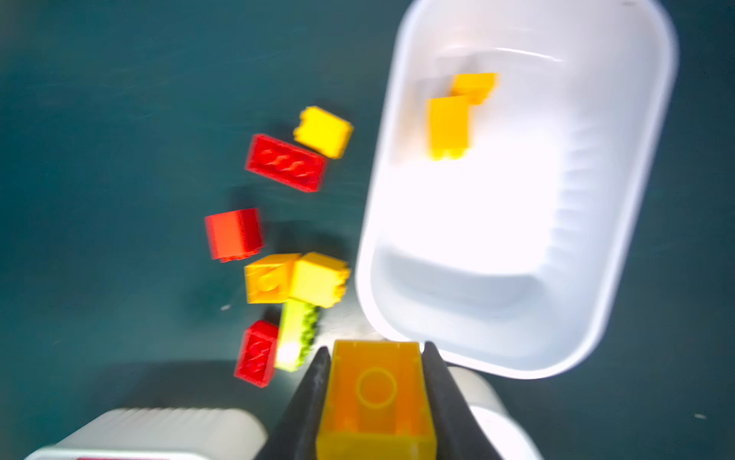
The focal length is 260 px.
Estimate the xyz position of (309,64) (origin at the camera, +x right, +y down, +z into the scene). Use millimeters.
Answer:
(-57, -130, 244)

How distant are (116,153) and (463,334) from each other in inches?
15.23

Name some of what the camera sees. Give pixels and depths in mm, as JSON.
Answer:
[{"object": "held brick", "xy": [376, 401], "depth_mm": 64}]

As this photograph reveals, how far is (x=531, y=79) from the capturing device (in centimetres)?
21.6

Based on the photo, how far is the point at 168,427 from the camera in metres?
0.256

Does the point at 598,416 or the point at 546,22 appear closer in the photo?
the point at 546,22

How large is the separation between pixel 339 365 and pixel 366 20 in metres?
0.259

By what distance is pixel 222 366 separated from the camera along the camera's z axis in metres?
0.281

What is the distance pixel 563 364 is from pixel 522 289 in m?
0.066

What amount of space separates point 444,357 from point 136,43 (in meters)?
0.402

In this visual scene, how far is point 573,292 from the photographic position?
0.186 metres

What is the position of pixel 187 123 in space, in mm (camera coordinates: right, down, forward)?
(-189, -85, 266)

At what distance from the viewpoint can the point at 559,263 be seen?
20.6 centimetres

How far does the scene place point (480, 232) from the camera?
232 millimetres

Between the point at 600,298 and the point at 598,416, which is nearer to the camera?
the point at 600,298

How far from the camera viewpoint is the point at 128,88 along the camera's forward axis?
0.272 meters

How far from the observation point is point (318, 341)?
26.4 cm

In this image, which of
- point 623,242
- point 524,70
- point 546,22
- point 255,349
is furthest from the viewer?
point 255,349
